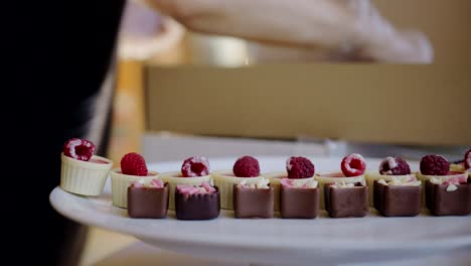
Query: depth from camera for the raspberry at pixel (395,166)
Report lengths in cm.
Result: About 74.5cm
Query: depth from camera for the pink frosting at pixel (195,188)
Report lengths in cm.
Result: About 69.7cm
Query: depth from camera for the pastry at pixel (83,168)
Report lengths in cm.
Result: About 70.7cm
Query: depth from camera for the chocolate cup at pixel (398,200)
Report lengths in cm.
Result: About 70.9cm
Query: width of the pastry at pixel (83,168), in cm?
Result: About 3.5cm
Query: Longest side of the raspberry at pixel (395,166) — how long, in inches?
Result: About 0.8in
